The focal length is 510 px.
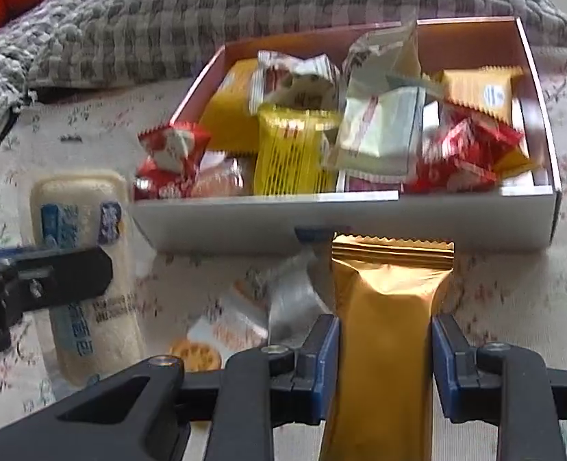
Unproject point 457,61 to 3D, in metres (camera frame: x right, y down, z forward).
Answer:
(0.136, -0.136, 0.375)

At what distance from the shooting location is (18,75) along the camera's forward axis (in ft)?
1.778

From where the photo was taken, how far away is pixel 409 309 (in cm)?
13.7

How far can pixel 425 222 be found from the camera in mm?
257

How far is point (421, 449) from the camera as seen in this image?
11.8 centimetres

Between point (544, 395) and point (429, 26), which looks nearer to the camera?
point (544, 395)

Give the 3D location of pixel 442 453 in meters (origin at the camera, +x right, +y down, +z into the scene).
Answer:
(0.066, 0.100, 0.203)

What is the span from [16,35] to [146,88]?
263mm

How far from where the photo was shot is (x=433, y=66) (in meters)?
0.385

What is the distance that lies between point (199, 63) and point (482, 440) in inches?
16.71

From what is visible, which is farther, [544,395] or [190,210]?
[190,210]

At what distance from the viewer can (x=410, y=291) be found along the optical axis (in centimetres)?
14.1

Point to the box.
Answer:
(361, 216)

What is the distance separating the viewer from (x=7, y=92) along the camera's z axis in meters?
0.518

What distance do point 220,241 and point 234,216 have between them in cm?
2.9

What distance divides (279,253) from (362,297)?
16.7 centimetres

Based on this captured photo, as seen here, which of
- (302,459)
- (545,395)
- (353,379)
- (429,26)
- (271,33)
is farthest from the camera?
(271,33)

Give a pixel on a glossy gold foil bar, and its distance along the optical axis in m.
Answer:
(385,346), 0.131 m

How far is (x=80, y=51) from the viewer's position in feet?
1.702
